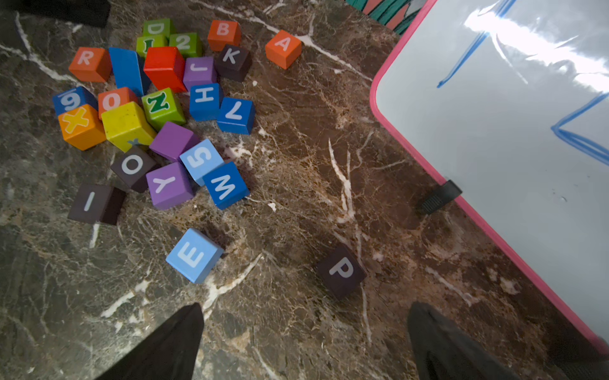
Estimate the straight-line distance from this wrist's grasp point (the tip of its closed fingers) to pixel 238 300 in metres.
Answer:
0.10

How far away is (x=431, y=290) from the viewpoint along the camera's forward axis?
17.7 centimetres

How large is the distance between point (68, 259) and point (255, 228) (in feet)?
0.52

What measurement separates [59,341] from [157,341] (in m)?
0.17

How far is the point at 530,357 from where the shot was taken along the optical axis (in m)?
0.16

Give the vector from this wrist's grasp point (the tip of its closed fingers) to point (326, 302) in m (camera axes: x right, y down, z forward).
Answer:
(0.020, 0.030, 0.078)

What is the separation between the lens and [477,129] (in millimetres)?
155

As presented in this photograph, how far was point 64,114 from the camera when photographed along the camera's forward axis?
7.88 inches

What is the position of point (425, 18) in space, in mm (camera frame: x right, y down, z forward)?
(91, -121, 156)

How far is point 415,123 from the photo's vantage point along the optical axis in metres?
0.18

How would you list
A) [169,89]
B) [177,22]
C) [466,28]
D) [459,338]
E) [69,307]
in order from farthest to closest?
[177,22], [169,89], [69,307], [466,28], [459,338]

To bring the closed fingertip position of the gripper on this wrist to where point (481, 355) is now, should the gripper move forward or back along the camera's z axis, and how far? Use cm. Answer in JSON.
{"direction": "back", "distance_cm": 3.1}

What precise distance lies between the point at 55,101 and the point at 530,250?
16.99 inches

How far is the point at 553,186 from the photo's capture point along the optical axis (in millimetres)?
139

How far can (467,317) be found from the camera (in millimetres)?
171

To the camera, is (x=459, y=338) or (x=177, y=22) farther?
(x=177, y=22)

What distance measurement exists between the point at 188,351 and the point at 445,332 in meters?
0.10

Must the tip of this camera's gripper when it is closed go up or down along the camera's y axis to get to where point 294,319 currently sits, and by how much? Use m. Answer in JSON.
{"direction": "down", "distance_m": 0.041}

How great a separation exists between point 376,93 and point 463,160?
88 millimetres

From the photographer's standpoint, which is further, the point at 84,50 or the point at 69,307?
the point at 84,50

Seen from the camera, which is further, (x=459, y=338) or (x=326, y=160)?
(x=326, y=160)

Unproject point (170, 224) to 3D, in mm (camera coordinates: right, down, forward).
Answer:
(-116, 24, 190)

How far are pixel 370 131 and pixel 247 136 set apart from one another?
5.04 inches

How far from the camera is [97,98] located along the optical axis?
0.759 feet

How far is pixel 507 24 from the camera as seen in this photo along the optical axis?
5.21 inches

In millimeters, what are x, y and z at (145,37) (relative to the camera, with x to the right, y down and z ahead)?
(-170, -162, 233)

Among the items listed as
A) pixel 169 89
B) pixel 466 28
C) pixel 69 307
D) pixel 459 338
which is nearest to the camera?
pixel 459 338
